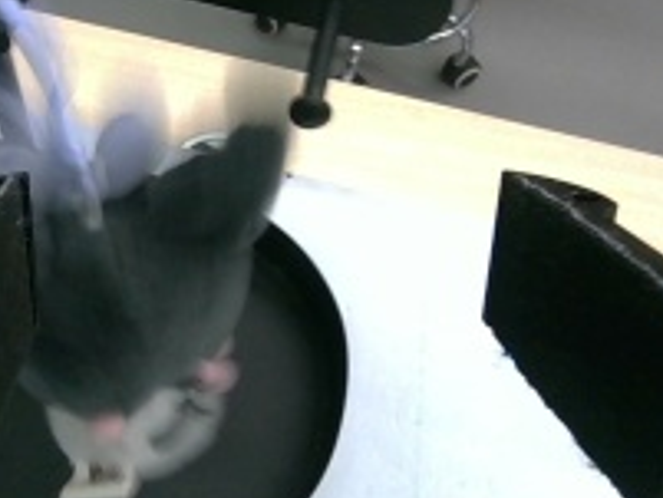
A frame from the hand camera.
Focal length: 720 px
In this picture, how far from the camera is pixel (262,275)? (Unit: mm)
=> Depth: 325 mm.
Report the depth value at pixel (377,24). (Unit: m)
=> Estimated at 0.170 m.
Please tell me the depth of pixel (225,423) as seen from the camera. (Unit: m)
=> It's roughly 0.293 m from the lens.
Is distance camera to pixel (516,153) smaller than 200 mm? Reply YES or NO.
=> NO
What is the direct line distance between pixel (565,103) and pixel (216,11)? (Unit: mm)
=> Somewhere around 650 mm.
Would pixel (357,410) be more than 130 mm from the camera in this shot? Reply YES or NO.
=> YES
